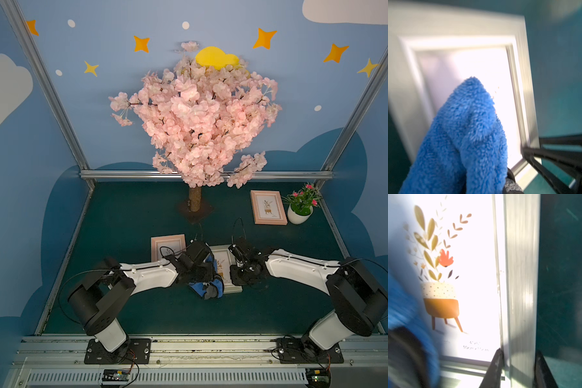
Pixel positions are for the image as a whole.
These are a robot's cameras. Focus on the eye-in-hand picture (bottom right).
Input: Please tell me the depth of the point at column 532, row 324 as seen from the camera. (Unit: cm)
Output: 7.4 cm from the camera.
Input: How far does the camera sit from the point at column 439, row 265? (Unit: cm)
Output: Roughly 9.7 cm from the viewpoint.
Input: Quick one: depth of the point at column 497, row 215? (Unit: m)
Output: The point at column 497, row 215 sits about 0.071 m away.
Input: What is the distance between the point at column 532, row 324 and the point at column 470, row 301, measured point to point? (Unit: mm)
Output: My estimate is 48 mm.
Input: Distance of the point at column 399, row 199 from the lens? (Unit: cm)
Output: Roughly 9.4 cm.
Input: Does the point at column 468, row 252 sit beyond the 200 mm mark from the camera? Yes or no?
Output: no
